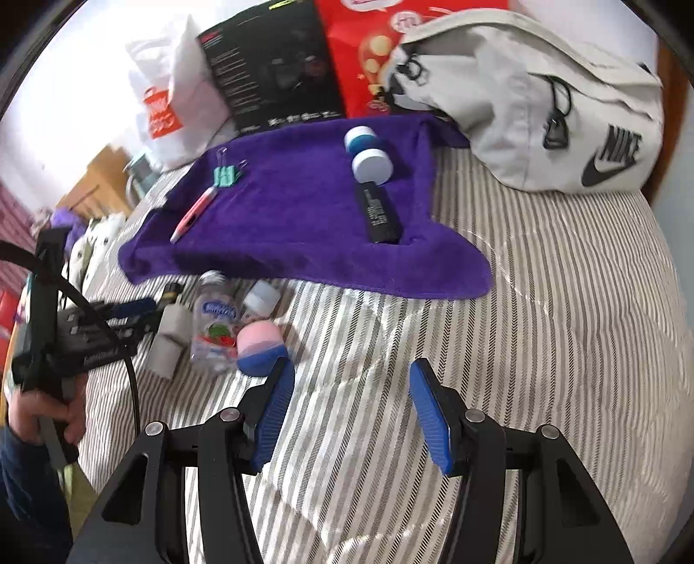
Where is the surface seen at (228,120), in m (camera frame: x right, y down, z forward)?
(-0.228, -0.320, 0.374)

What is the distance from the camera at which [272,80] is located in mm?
295

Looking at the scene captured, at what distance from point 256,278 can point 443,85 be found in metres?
0.25

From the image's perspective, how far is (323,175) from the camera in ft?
0.88

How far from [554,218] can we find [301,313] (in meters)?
0.25

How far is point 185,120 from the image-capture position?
31.5 cm

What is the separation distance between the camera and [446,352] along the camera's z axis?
16.0 centimetres

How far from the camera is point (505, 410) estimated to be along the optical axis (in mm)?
133

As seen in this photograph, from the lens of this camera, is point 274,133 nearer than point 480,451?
No

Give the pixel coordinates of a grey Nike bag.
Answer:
(542, 100)

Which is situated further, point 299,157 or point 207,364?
point 299,157

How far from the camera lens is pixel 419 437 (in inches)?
5.40

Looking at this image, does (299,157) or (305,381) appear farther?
(299,157)

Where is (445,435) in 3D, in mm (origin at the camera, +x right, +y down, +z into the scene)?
(28, 43, 69)

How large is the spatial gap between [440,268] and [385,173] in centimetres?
12.2

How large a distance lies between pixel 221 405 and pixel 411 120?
33.0 cm

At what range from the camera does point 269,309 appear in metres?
0.19

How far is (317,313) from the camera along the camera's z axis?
0.631 feet
